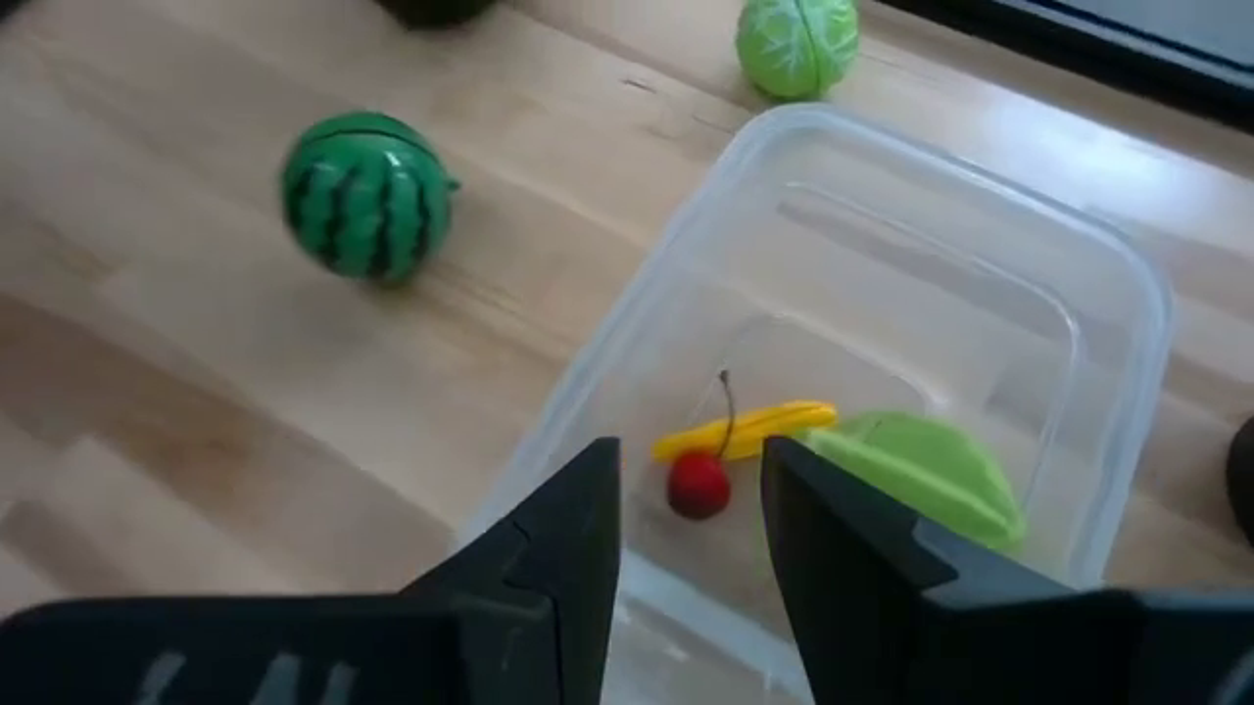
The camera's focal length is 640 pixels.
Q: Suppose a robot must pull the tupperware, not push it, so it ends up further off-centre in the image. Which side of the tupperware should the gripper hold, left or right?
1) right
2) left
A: 1) right
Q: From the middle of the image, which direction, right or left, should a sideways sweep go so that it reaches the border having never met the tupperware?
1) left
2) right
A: 1) left
